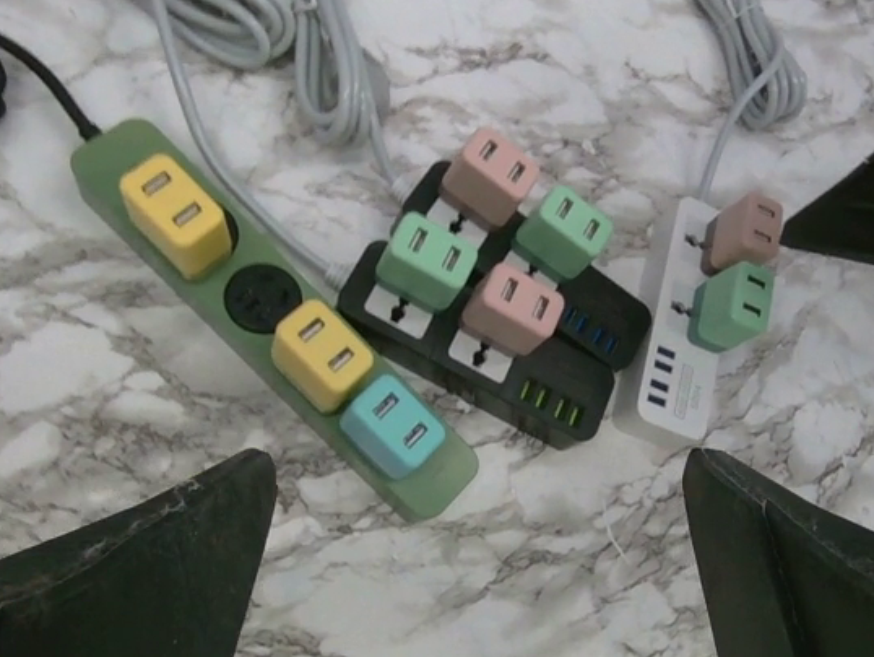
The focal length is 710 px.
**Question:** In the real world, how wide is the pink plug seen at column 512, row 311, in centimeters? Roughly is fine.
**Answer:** Somewhere near 4 centimeters.

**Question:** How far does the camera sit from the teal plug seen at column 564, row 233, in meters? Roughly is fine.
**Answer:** The depth is 0.36 meters.

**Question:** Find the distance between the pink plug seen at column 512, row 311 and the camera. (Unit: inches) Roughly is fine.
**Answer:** 13 inches or so.

